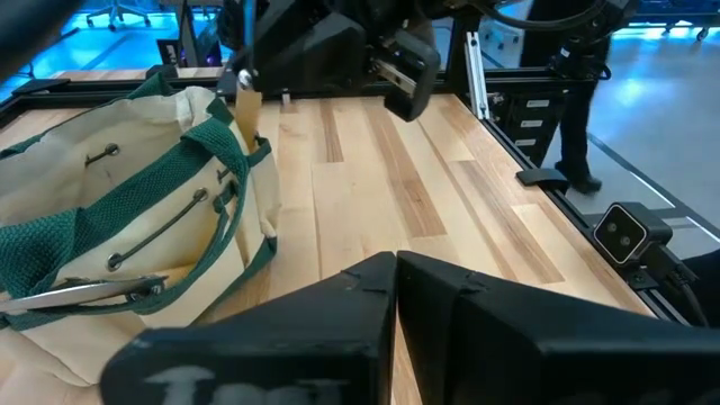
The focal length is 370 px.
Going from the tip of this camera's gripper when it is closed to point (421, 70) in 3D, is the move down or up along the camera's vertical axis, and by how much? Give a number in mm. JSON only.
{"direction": "up", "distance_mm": 108}

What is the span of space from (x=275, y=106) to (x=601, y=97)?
312.1 cm

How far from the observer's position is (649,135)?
2.382 metres

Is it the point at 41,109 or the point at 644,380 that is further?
the point at 41,109

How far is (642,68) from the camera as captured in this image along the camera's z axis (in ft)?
11.267

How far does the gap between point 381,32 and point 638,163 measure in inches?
96.36

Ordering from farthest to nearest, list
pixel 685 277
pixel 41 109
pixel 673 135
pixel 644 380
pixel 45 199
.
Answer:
pixel 673 135, pixel 41 109, pixel 685 277, pixel 45 199, pixel 644 380

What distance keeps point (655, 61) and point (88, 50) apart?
5.414 meters

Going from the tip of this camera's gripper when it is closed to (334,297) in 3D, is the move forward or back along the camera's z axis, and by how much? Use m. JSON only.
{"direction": "back", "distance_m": 0.050}

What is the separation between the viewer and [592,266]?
34.4 cm

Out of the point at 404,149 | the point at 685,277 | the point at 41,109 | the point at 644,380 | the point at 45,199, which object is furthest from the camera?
the point at 41,109

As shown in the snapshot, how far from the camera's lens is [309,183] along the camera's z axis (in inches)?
17.28

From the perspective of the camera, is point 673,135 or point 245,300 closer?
point 245,300

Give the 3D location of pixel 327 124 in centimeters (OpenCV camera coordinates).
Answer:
(-5.3, -12.7, 56.5)

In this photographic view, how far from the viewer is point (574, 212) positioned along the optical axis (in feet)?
1.334

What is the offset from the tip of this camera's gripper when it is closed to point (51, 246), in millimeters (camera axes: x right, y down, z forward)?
(-153, 0, 56)

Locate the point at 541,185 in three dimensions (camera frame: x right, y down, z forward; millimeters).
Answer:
(221, -26, 447)

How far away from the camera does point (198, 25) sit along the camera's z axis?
1.888 metres

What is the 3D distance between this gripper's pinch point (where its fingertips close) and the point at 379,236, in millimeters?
261

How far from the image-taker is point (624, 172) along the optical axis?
6.671ft

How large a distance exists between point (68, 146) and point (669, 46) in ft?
18.038

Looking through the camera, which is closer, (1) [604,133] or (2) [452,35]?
(2) [452,35]

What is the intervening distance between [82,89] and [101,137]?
1.561 ft

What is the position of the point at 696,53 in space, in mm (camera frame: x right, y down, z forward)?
(3523, -1607, 3804)

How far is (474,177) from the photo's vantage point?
0.460 m

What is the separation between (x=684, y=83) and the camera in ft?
10.279

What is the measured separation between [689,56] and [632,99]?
1677 mm
